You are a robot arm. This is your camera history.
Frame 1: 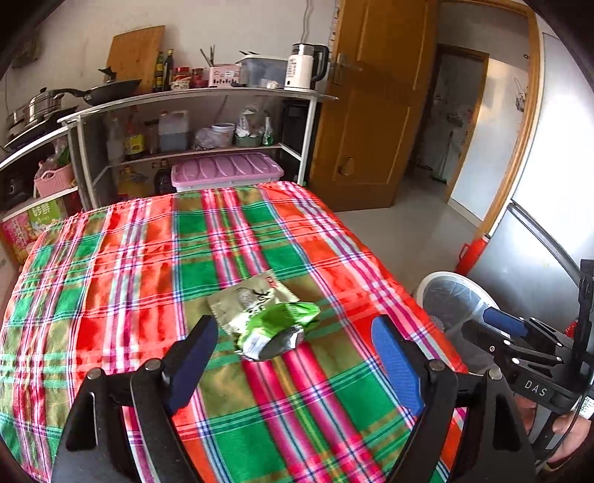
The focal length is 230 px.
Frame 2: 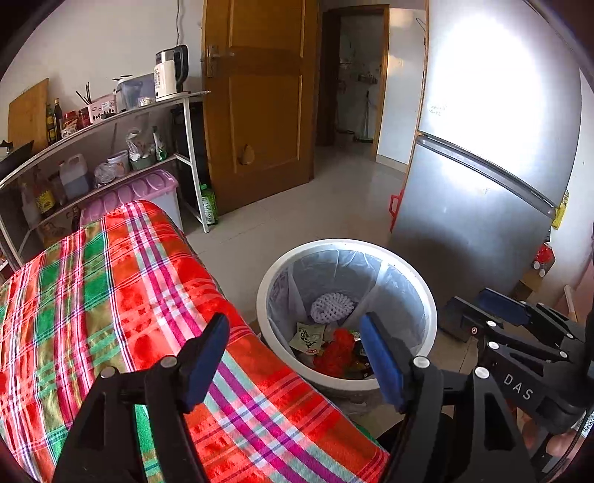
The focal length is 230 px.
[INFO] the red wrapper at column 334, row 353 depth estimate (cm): 32
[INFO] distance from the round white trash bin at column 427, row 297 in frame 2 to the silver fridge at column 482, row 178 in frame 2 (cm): 42
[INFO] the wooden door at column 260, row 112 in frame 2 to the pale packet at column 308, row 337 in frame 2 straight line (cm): 119
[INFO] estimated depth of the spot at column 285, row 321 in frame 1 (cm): 17
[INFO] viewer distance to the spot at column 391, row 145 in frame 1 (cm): 127
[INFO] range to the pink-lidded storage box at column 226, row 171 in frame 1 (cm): 97
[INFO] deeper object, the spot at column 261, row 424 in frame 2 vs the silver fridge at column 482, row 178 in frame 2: silver fridge at column 482, row 178 in frame 2
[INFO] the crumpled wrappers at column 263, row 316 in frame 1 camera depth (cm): 17
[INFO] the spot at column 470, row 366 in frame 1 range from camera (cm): 32
